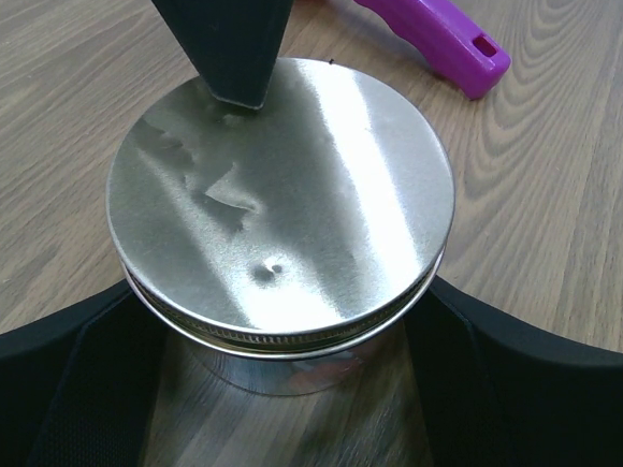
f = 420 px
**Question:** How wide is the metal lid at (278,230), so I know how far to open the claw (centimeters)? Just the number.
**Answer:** 7.6

